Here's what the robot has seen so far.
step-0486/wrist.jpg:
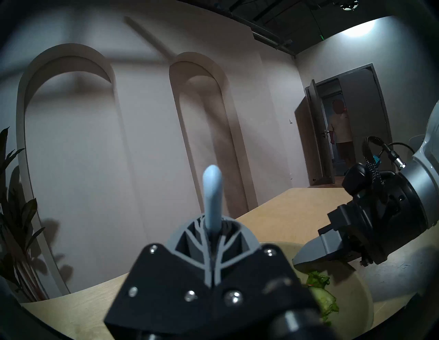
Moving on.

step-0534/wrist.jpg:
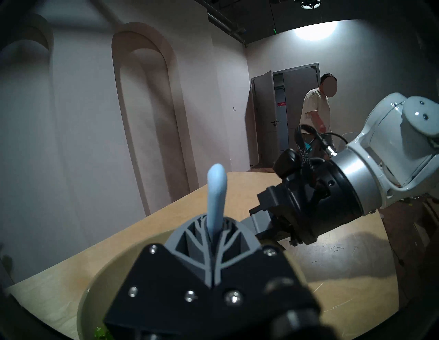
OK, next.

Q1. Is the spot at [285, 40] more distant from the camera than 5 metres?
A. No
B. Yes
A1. A

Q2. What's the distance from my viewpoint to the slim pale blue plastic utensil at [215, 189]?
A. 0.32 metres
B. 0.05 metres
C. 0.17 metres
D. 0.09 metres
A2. D

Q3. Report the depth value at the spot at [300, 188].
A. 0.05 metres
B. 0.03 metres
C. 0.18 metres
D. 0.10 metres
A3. C

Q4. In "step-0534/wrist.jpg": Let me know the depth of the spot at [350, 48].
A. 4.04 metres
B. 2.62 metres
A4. B

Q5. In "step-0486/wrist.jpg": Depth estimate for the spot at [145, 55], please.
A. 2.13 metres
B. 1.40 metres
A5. B

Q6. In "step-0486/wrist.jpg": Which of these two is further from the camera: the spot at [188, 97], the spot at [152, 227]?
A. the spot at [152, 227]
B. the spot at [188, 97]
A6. B

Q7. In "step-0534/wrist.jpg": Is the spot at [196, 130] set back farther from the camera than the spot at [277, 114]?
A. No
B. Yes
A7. A

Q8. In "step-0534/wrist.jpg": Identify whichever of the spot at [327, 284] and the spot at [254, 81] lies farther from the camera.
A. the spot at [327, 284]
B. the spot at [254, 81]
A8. B

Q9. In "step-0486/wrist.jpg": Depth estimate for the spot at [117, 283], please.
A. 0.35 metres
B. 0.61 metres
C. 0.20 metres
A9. A

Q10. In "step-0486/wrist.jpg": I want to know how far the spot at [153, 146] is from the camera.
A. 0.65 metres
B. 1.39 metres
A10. B

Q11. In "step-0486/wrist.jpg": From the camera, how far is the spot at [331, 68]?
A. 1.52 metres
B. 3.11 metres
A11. B

